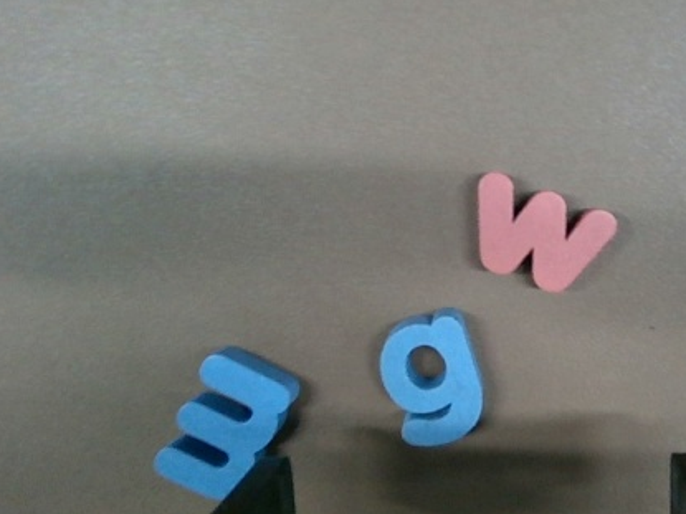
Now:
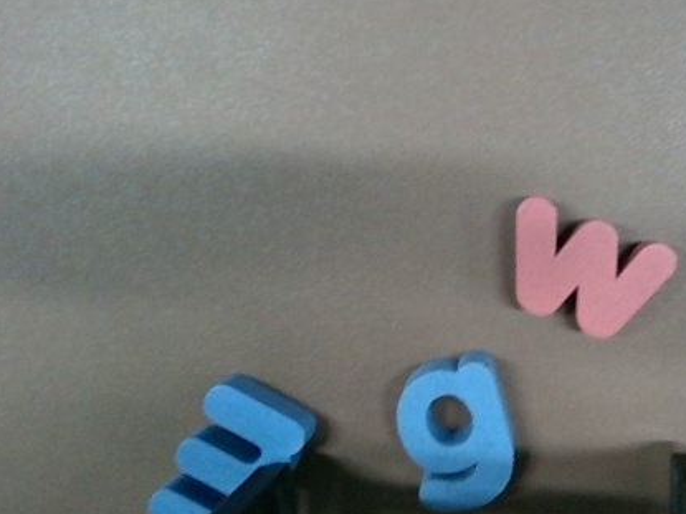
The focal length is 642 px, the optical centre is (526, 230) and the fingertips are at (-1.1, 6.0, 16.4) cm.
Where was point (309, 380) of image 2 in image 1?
[301, 339]
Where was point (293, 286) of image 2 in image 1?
[285, 256]
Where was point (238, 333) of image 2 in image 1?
[237, 299]
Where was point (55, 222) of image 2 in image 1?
[71, 204]
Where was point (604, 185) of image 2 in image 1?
[553, 161]
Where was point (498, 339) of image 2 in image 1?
[466, 297]
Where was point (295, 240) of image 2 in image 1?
[285, 216]
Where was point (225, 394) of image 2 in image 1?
[219, 363]
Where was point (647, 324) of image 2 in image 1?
[594, 280]
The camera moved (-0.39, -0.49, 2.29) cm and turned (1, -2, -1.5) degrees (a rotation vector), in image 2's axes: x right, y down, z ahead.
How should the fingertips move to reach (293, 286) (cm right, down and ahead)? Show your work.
Match in image 1: (285, 256)
Lens distortion: small
Without the rotation = (285, 256) rotated by (-1, 2, 1.5) degrees = (309, 261)
Shift in y = 261 - 286 = -25 px
Pixels from centre = 261 - 230 = 31 px
Depth = (focal length × move down - pixels from centre × move ahead) / shift = (642 × (-0.49) - 31 × 2.29) / (-25) = (-314.58 - 70.99) / (-25) = -385.57 / (-25) = 15.4 cm
Right of the camera = (x - centre x) × depth / focal length = (293 - 526) × 15.4 / 642 = -5.6 cm
Down from the camera = (y - centre y) × depth / focal length = (286 - 230) × 15.4 / 642 = 1.3 cm
From the fingertips = (right, down, depth) - fingertips = (-5.6, 1.3, 15.4) - (-1.1, 6.0, 16.4) = (-4.5, -4.7, -1.0) cm
Between the fingers? no
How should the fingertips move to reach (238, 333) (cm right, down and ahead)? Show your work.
Match in image 1: (237, 299)
Lens distortion: small
Without the rotation = (237, 299) rotated by (-1, 2, 1.5) degrees = (261, 302)
Shift in y = 302 - 333 = -31 px
Pixels from centre = 302 - 230 = 72 px
Depth = (focal length × move down - pixels from centre × move ahead) / shift = (642 × (-0.49) - 72 × 2.29) / (-31) = (-314.58 - 164.88) / (-31) = -479.46 / (-31) = 15.5 cm
Right of the camera = (x - centre x) × depth / focal length = (238 - 526) × 15.5 / 642 = -7.0 cm
Down from the camera = (y - centre y) × depth / focal length = (333 - 230) × 15.5 / 642 = 2.5 cm
From the fingertips = (right, down, depth) - fingertips = (-7.0, 2.5, 15.5) - (-1.1, 6.0, 16.4) = (-5.9, -3.5, -0.9) cm
Between the fingers? no
